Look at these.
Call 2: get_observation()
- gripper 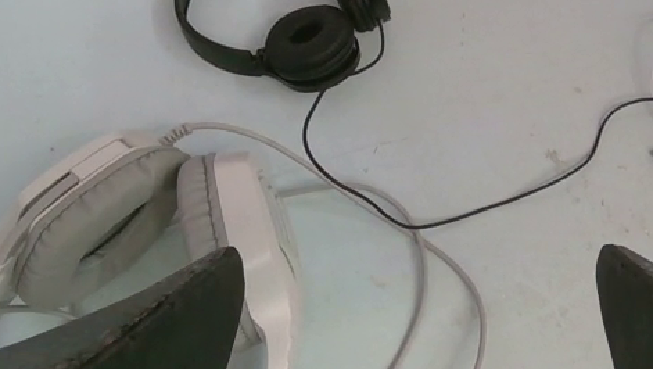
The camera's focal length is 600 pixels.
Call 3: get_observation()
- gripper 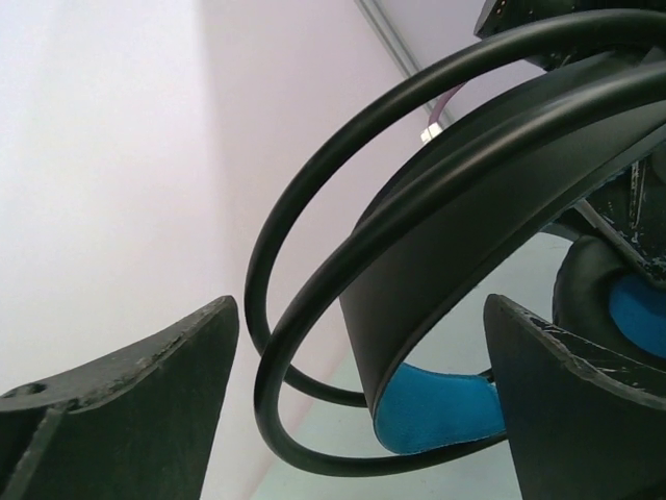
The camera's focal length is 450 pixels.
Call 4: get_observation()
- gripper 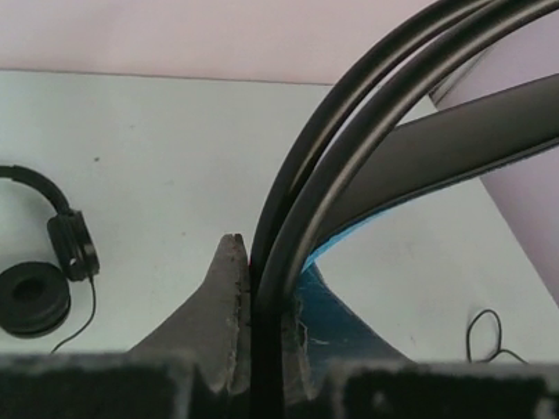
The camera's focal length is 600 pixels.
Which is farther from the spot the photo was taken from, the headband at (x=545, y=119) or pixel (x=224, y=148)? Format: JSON {"result": "pixel (x=224, y=148)"}
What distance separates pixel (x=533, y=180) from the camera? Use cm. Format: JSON {"result_cm": 101}
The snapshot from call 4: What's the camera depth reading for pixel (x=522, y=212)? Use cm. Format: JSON {"result_cm": 103}
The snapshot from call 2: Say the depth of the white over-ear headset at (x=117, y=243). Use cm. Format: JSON {"result_cm": 38}
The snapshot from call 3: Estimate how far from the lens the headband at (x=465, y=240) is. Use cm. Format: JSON {"result_cm": 9}
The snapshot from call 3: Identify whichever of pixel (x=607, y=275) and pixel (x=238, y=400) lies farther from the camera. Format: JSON {"result": "pixel (x=238, y=400)"}
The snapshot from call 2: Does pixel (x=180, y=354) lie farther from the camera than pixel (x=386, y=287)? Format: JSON {"result": false}
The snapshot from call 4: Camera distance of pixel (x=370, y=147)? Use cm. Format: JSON {"result_cm": 10}
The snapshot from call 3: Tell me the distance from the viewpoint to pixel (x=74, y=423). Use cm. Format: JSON {"result_cm": 7}
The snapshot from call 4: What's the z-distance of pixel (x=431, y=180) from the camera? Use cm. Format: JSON {"result_cm": 12}
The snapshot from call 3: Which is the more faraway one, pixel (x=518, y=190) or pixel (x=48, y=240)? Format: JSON {"result": "pixel (x=48, y=240)"}
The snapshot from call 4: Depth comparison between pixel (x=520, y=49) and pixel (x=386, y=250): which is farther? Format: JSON {"result": "pixel (x=520, y=49)"}
